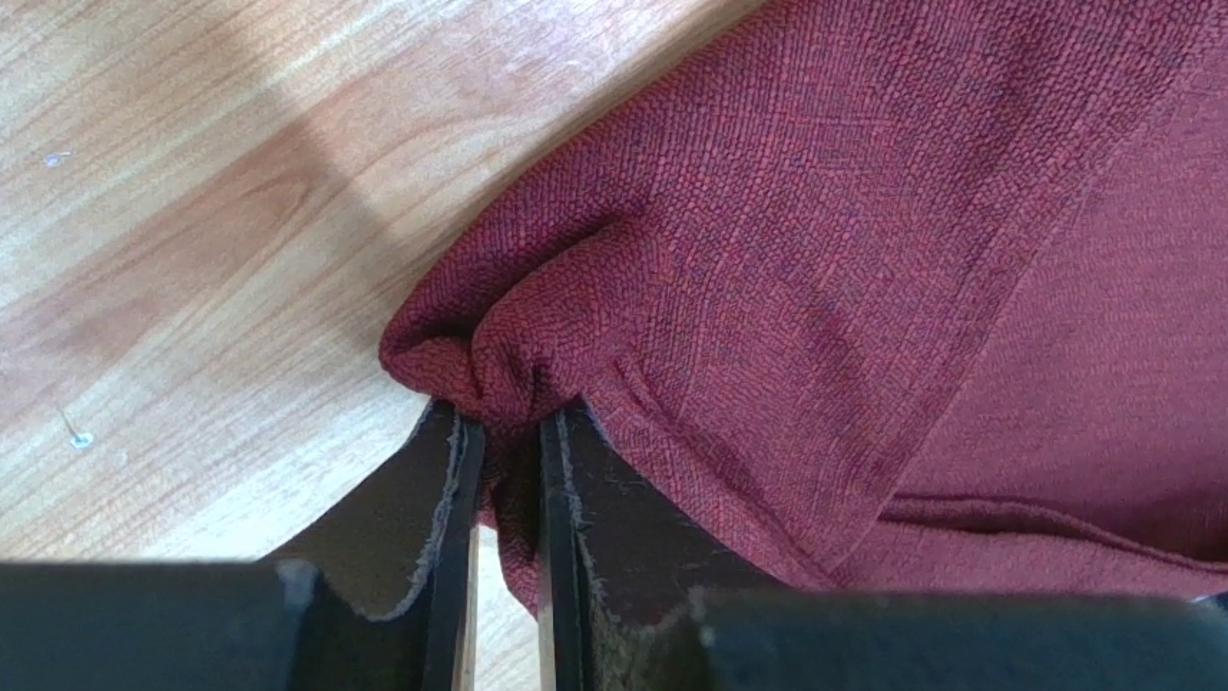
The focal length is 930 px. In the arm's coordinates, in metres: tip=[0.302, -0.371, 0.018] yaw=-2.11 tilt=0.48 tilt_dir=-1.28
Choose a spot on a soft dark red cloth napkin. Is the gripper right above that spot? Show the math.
Soft dark red cloth napkin: pixel (955, 275)
Spot straight below the gripper: (503, 371)
Offset right in the picture ≈ 0.088 m
Offset up in the picture ≈ 0.005 m
Picture right, in the arm's axes = (cos(yaw), sin(yaw)) = (cos(-2.11), sin(-2.11)) = (-0.513, -0.858)
Picture up, in the arm's axes = (-sin(yaw), cos(yaw)) = (0.858, -0.513)
Move = offset right × picture right + offset up × picture up = 0.088 × (-0.513, -0.858) + 0.005 × (0.858, -0.513) = (-0.041, -0.078) m
Goal = tip + move = (0.302, -0.371) + (-0.041, -0.078) = (0.261, -0.449) m
Distance to move = √((-0.041)² + (-0.078)²) = 0.088 m
Lined up (within 0.02 m)? 0.088 ≥ 0.02, so no
